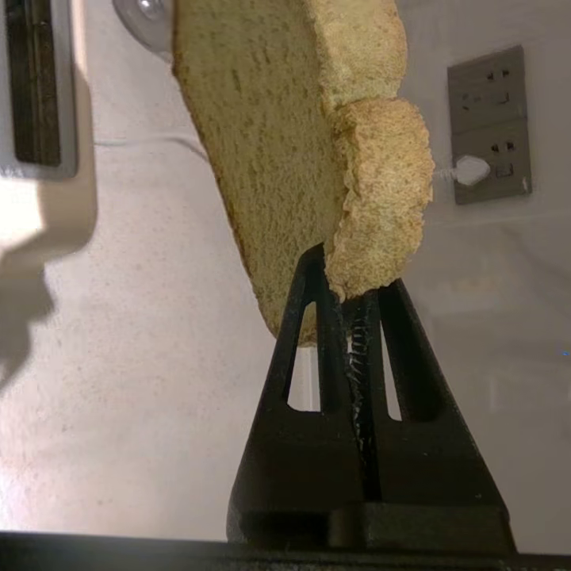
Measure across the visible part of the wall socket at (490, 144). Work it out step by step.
Real span ≈ 16.8 cm
Edge pixels: (484, 56), (494, 198)
Span in the image = √((494 - 484)² + (198 - 56)²) = 142 px
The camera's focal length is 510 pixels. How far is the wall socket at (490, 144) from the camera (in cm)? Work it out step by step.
Distance = focal length · real span / span in the image = 510 · 16.8 / 142 = 60.3 cm
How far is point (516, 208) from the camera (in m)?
0.57
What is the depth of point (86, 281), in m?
0.52
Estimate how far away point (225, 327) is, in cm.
67.0
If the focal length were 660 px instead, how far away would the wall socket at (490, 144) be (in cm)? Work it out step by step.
Distance = focal length · real span / span in the image = 660 · 16.8 / 142 = 78.1 cm
